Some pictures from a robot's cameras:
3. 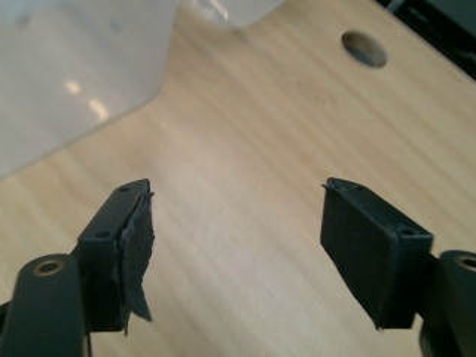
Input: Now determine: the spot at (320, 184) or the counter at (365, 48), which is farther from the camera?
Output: counter at (365, 48)
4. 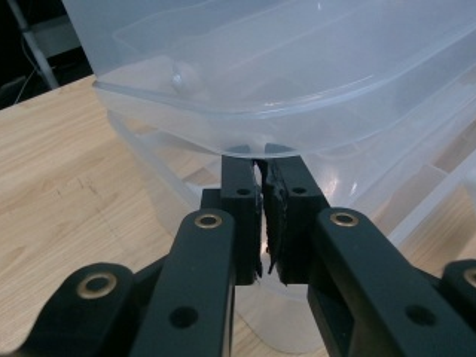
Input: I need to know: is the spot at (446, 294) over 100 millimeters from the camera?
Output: no
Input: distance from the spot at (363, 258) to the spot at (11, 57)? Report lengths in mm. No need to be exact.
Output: 2041
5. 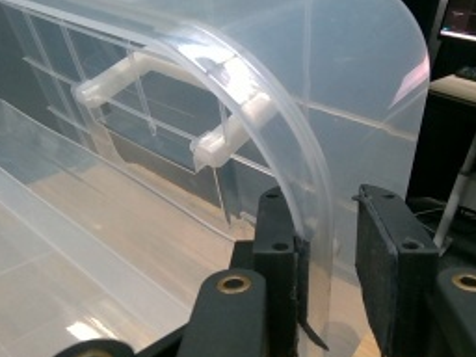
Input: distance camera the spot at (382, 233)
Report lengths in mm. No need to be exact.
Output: 81
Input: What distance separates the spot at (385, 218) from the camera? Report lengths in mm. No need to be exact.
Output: 86
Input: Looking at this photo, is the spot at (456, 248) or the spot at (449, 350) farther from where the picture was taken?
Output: spot at (456, 248)
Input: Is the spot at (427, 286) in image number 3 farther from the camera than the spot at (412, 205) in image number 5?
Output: no
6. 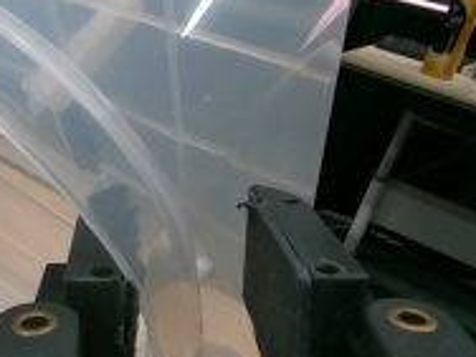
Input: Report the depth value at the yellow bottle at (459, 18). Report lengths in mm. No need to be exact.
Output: 1199
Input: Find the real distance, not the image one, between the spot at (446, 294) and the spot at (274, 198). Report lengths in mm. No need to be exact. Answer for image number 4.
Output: 46
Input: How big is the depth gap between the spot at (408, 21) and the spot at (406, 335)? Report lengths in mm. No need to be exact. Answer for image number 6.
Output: 1500
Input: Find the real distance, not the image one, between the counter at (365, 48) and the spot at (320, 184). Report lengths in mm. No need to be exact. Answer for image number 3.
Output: 180
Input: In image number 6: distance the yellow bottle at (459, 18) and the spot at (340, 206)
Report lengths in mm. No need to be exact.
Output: 1028
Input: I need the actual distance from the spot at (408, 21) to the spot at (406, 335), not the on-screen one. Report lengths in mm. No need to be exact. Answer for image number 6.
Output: 1618
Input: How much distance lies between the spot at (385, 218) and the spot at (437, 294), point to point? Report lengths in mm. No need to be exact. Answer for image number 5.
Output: 22
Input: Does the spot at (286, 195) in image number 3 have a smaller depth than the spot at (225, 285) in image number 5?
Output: no
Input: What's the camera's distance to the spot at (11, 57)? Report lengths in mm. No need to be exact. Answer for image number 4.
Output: 1607
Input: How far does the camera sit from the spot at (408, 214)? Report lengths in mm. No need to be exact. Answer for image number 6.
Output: 1652
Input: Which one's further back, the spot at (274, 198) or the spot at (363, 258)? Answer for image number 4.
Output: spot at (274, 198)
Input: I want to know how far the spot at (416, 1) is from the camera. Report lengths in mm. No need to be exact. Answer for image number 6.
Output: 1488
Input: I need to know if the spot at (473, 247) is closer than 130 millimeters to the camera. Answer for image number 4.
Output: no
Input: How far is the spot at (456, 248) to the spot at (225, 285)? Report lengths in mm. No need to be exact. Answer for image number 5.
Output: 1843
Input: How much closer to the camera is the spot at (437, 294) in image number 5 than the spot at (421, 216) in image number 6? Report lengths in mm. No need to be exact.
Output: 1572
